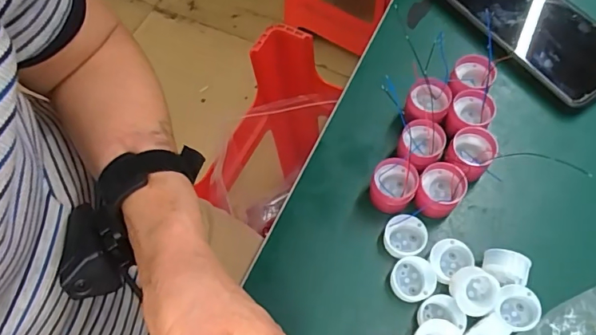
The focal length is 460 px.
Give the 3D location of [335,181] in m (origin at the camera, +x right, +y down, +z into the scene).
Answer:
(0.028, 0.010, 0.333)

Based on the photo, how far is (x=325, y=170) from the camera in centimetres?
33.6

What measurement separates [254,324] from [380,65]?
0.231 metres

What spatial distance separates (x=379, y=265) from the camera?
309 mm

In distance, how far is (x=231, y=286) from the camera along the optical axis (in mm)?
240

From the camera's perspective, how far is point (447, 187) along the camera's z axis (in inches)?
12.43

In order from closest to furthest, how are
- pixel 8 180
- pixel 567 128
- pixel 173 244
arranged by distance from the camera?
pixel 8 180, pixel 173 244, pixel 567 128

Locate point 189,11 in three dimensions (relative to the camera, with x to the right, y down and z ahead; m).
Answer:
(-0.320, -0.462, 1.358)

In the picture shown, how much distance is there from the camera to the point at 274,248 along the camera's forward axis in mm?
312

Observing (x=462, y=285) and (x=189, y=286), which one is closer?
(x=189, y=286)

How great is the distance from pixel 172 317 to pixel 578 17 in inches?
15.09

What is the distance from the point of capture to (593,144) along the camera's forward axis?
34.7 centimetres

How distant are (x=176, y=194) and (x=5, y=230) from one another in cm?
8.8

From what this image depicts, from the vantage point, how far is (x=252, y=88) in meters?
1.226

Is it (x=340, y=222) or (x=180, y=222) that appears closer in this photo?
(x=180, y=222)

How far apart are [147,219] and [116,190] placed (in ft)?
0.109

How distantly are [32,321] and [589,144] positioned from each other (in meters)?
0.413

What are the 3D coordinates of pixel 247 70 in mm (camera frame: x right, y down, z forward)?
(-137, -262, 1241)

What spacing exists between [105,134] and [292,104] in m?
0.449

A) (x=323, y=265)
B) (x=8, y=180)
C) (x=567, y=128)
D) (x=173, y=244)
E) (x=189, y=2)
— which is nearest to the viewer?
(x=8, y=180)

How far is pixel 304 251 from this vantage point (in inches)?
12.34

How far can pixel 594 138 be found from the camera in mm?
348

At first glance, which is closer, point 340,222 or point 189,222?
point 189,222
